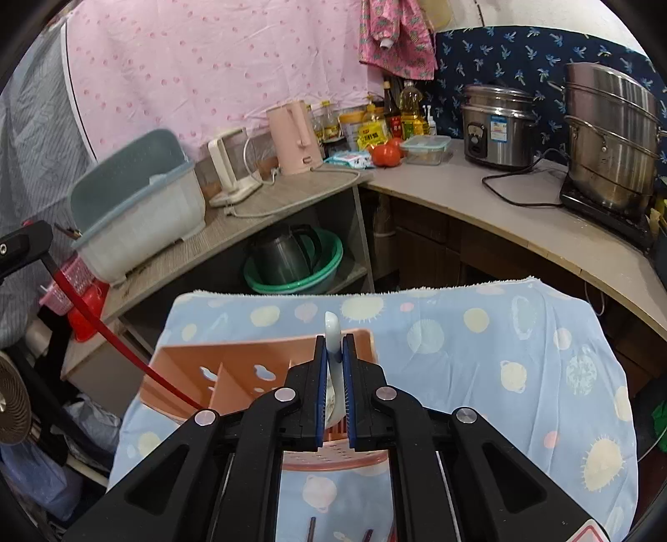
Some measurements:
What's the depth of the white ceramic spoon @ (332, 333) in this frame?
110 mm.

distance camera the cloth-covered table @ (479, 375)
Somewhere near 243 mm.

Farther one, the surface at (126, 222) or the surface at (387, 479)?
The surface at (126, 222) is further.

What distance is the holder @ (234, 375) from the camera at?
It's roughly 206 mm from the lens.

Compute the depth of the surface at (437, 281) in camera coordinates.
Looks like 857 mm.

Estimate how far from the lens the surface at (206, 212) is.
It's 735 mm away.

Farther one, the surface at (542, 297) or the surface at (402, 284)?
The surface at (402, 284) is further.

What's the depth of the surface at (307, 319) in this frame?
374 mm or so.

